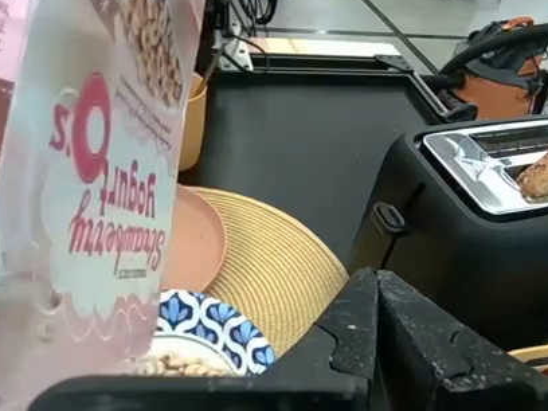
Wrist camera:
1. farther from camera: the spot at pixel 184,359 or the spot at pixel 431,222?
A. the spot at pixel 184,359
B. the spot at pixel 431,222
A
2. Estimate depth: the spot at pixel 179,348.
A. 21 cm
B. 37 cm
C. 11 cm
B
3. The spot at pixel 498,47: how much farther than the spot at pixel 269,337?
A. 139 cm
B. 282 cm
A
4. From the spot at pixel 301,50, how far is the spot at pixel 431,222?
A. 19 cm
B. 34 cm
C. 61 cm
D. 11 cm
C
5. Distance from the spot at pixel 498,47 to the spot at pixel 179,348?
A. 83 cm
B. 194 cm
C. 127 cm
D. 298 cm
B
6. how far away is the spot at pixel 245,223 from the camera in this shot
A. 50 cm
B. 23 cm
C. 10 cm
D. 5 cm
A
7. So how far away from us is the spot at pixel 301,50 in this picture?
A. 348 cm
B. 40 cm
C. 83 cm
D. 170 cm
C
